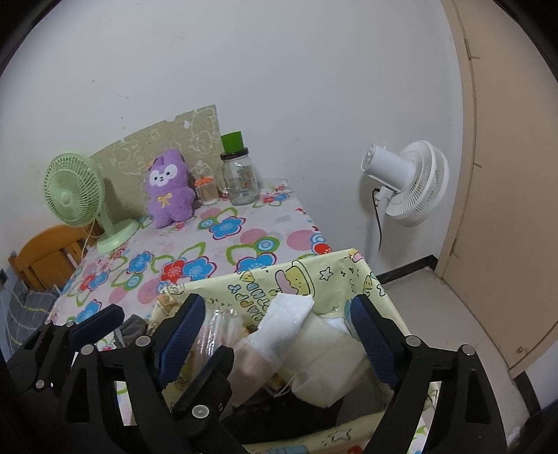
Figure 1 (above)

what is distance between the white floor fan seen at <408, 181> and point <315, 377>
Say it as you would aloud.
sixty-two centimetres
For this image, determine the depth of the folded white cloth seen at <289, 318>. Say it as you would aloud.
fifteen centimetres
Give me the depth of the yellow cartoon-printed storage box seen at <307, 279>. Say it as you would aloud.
twenty centimetres
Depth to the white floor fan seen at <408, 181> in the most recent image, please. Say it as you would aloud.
fifty-five centimetres
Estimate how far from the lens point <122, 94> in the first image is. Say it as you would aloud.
forty-three centimetres
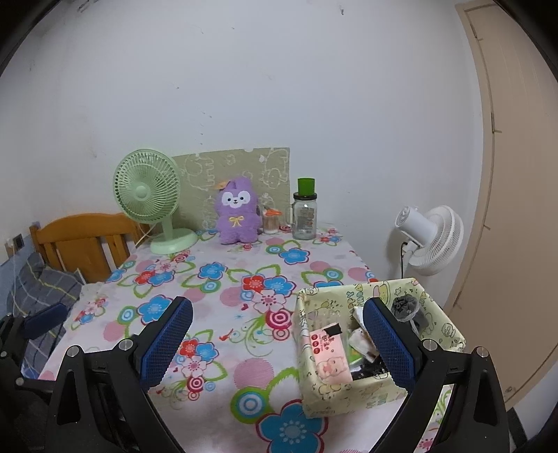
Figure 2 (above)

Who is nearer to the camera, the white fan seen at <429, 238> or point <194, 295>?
point <194, 295>
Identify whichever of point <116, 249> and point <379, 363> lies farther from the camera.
point <116, 249>
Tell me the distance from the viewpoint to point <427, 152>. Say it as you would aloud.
seventy-two centimetres
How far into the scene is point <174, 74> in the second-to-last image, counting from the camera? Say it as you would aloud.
forty-four centimetres
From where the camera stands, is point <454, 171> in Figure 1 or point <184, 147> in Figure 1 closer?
point <184, 147> in Figure 1
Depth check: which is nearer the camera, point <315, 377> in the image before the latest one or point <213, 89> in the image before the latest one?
point <315, 377> in the image before the latest one
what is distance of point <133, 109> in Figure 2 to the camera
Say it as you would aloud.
fifty-seven centimetres
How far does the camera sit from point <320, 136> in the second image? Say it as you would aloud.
sixty-nine centimetres
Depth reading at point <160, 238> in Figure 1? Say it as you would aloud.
forty-nine centimetres
